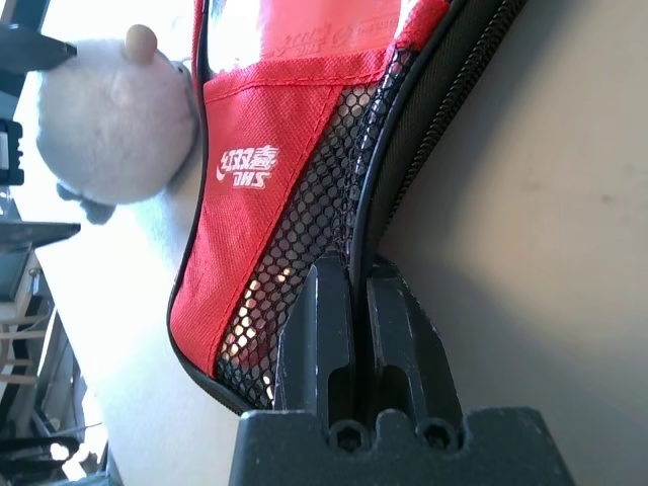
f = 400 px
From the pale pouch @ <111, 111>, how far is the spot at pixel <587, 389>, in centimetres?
21.5cm
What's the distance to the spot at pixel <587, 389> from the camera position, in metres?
0.086m
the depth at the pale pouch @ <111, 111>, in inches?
7.6in
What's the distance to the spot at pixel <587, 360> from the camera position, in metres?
0.087m
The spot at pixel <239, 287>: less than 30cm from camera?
yes
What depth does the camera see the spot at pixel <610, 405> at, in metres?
0.083m
